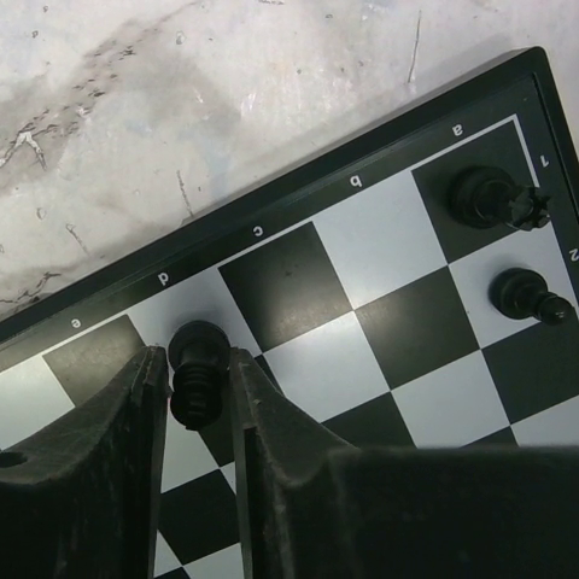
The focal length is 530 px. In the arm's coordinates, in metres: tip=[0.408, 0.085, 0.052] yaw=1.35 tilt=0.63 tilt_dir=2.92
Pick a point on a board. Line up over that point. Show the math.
Board: at (334, 268)
Going straight down, the gripper lands at: (196, 359)
Gap right in the picture ≈ 0.042 m
Gap up in the picture ≈ 0.022 m
Picture right, in the arm's axes = (cos(yaw), sin(yaw)) = (cos(1.35), sin(1.35)) = (0.219, 0.976)
Picture up, in the arm's axes = (-sin(yaw), cos(yaw)) = (-0.976, 0.219)
Move = gap right × picture right + gap up × picture up = 0.042 × (0.219, 0.976) + 0.022 × (-0.976, 0.219) = (-0.012, 0.046) m
Target = tip + move = (0.408, 0.085) + (-0.012, 0.046) = (0.396, 0.131) m
Distance to move = √((-0.012)² + 0.046²) = 0.048 m
Lined up to begin with (within 0.02 m)? 0.048 ≥ 0.02, so no
